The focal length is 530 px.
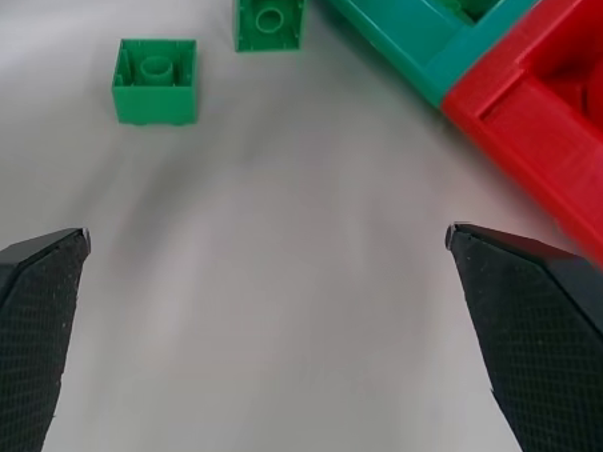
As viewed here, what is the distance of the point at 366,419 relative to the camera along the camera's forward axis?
0.167 metres

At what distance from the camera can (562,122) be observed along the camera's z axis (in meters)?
0.200

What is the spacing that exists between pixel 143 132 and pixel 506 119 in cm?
14.8

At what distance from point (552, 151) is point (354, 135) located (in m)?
0.078

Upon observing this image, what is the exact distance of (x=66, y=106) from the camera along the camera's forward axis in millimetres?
228

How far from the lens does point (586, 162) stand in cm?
19.7

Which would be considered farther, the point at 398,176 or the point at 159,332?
the point at 398,176

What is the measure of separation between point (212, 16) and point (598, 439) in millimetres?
265

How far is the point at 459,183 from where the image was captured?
22.6 centimetres

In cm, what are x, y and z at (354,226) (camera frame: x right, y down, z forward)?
(2.0, 0.0, 20.8)

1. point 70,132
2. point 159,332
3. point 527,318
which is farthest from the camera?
point 70,132

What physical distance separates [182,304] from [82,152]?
0.277 ft

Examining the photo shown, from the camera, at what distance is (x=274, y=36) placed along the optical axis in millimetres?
257

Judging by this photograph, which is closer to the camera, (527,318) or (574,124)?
(527,318)

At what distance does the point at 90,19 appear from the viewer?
0.871ft

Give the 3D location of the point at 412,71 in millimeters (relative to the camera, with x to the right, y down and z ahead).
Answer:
(47, -66, 228)

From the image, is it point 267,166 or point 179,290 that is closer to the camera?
point 179,290

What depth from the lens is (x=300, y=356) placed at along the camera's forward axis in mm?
176

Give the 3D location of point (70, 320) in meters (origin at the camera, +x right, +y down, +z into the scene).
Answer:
(-0.041, 0.017, 0.090)

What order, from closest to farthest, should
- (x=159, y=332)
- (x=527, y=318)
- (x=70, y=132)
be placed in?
(x=527, y=318), (x=159, y=332), (x=70, y=132)

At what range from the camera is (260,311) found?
7.22 inches

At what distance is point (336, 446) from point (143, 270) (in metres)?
0.087

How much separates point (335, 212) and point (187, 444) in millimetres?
101
